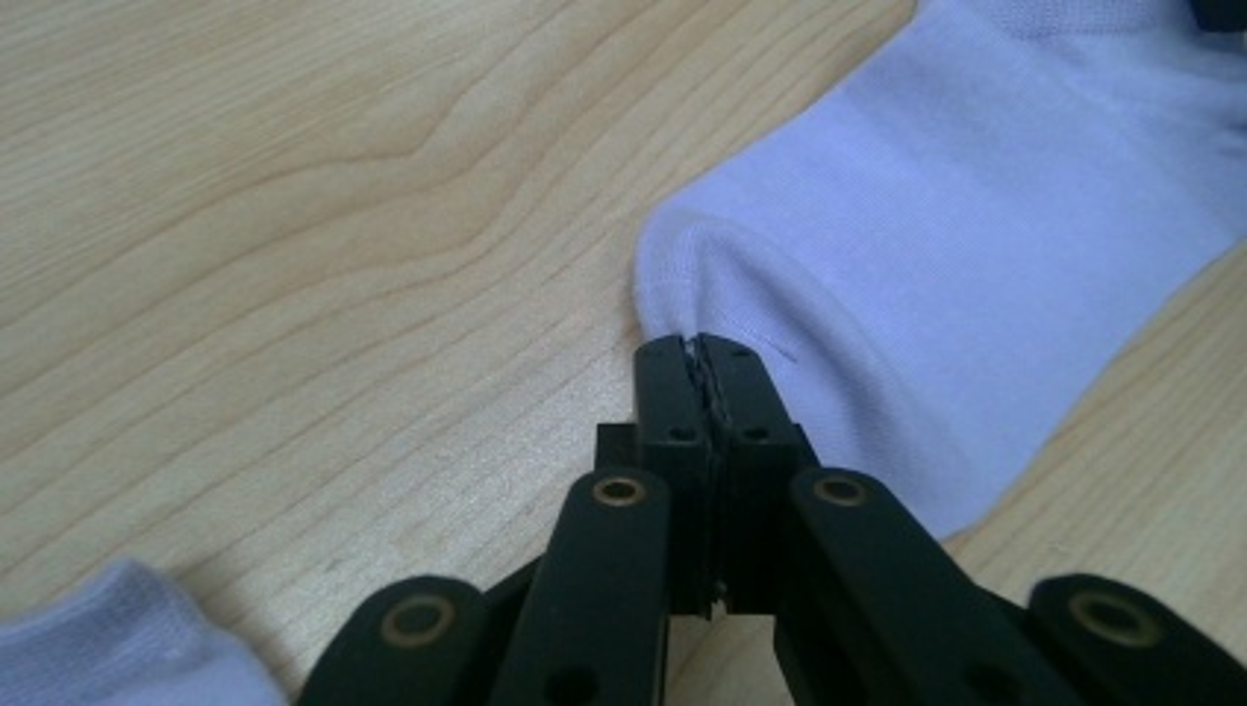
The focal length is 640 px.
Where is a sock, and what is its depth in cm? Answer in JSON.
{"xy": [936, 245], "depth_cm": 11.5}
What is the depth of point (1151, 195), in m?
0.13
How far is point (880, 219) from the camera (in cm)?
11.7
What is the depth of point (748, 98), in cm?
14.2
